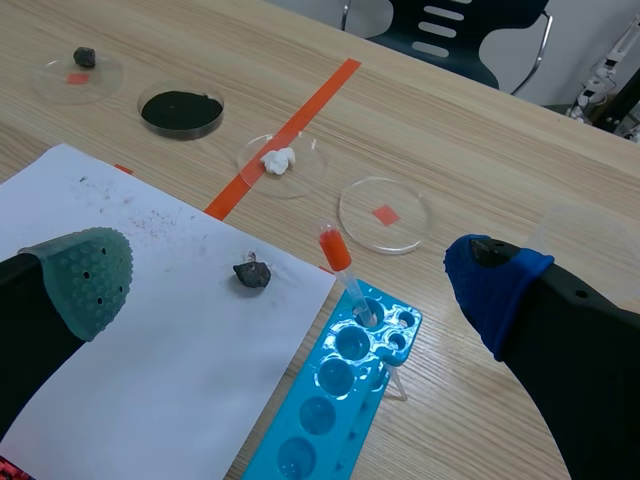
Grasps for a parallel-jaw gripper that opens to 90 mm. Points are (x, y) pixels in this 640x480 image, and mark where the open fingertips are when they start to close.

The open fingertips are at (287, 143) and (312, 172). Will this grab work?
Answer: No

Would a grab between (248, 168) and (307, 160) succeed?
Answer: Yes

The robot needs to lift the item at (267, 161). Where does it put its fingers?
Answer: [[269, 149], [291, 180]]

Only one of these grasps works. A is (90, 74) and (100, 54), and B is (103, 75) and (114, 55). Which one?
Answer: A

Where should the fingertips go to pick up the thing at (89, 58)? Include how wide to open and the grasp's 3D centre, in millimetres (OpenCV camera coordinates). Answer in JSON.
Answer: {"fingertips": [[54, 65], [118, 59]], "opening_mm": 67, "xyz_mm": [-277, -203, 446]}

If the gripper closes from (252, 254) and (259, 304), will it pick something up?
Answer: Yes

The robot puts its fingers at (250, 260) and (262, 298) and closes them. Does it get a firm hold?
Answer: Yes

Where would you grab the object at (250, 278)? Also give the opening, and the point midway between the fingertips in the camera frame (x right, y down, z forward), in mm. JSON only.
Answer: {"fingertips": [[251, 257], [255, 301]], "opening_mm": 41, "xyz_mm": [-59, 33, 318]}

